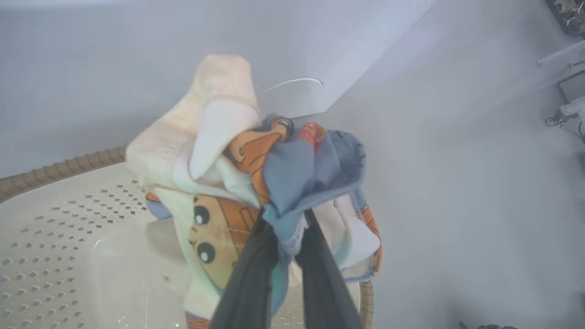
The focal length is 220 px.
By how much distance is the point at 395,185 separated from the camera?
1.320ft

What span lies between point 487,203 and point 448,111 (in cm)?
22.0

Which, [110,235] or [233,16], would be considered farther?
[110,235]

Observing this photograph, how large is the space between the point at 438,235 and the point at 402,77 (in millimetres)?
351

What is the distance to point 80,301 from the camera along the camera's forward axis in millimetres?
192

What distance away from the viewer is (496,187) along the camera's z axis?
475mm

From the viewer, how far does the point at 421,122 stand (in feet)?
1.576

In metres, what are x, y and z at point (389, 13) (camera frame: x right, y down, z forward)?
(0.080, -0.119, 0.178)

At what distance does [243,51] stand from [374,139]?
13.06 inches

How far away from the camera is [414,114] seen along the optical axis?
48.4 cm

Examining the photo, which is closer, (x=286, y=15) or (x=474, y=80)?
(x=286, y=15)

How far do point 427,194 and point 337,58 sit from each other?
0.335m

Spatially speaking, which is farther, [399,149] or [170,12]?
[399,149]

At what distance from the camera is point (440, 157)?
1.508 feet

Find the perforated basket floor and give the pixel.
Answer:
[54, 219]

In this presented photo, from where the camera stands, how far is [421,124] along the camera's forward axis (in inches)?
18.91

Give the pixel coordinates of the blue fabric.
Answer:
(292, 177)

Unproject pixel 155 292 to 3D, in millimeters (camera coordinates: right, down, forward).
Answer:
(-157, 154, 252)

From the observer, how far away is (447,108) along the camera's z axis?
1.726 feet
